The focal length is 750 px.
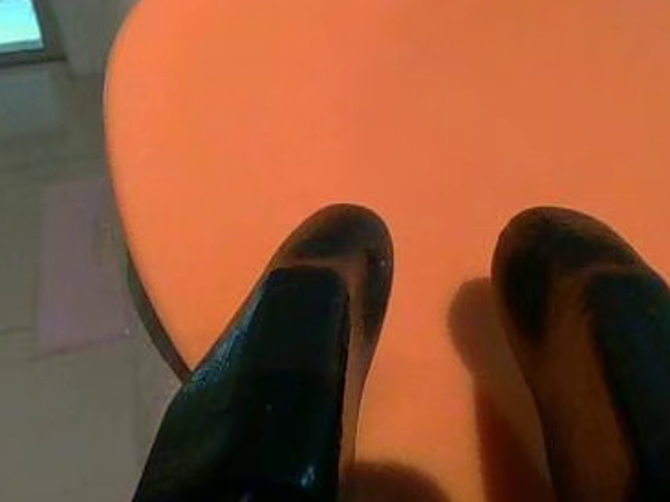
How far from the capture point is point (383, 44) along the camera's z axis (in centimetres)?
18.1

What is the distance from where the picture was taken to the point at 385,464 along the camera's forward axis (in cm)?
9.2

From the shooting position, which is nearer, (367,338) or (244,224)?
(367,338)

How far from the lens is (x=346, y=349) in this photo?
0.236 ft

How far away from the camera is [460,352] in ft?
0.354

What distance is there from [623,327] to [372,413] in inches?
1.51

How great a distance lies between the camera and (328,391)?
0.215 ft

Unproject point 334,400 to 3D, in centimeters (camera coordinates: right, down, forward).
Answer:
(0.0, 1.3, 6.5)

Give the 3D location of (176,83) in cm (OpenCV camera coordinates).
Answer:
(-3.4, -3.6, 15.9)

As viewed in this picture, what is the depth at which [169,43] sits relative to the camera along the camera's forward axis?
0.169 m

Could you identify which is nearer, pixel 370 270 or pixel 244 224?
pixel 370 270

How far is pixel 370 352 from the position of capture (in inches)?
3.57

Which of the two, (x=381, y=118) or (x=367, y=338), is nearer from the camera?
(x=367, y=338)

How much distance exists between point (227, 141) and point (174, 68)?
26mm

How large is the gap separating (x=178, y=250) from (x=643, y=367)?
0.261 feet

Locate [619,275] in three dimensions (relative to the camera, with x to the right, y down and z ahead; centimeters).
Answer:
(2.9, 0.3, 7.5)

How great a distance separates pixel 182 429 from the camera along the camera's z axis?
2.67 inches

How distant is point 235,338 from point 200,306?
40 mm

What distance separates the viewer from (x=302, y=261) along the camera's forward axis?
0.083 meters

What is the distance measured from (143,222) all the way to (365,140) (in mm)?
51
